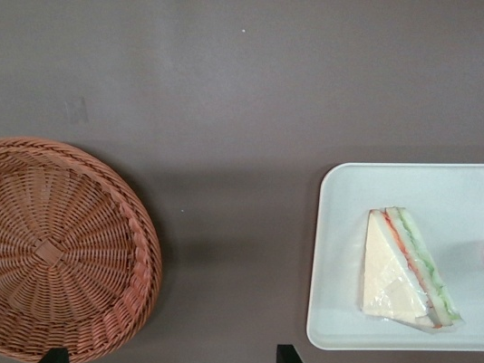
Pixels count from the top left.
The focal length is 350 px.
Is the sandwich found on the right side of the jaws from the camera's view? yep
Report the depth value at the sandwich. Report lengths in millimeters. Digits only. 398
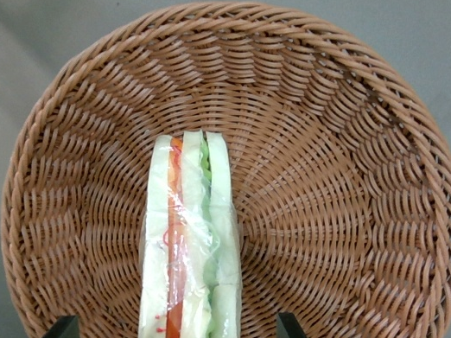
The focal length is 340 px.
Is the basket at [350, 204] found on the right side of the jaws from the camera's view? yep
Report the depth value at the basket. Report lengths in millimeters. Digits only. 240
